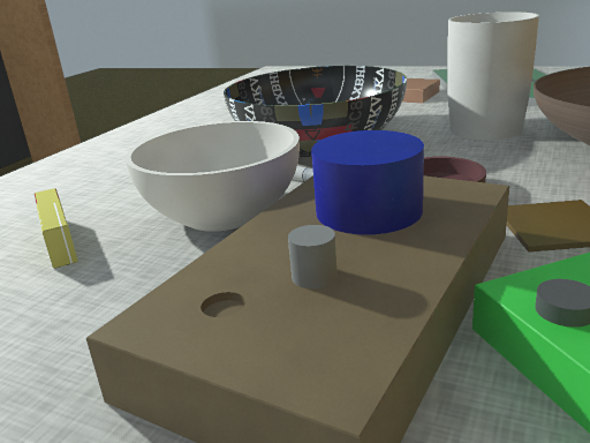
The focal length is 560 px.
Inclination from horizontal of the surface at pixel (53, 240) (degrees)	90
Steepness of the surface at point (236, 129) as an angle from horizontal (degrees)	86
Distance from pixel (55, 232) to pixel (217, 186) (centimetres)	9.5
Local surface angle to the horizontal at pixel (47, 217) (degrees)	0
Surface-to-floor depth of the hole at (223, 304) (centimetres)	0.4
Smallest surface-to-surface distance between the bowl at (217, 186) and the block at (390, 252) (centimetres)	1.1
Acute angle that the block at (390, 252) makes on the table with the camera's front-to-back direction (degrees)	32
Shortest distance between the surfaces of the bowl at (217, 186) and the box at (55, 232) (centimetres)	4.3
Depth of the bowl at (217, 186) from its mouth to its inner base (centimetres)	4.4
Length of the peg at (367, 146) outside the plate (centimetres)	3.4
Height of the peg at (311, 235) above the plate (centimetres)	1.9
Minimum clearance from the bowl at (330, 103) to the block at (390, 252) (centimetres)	7.4
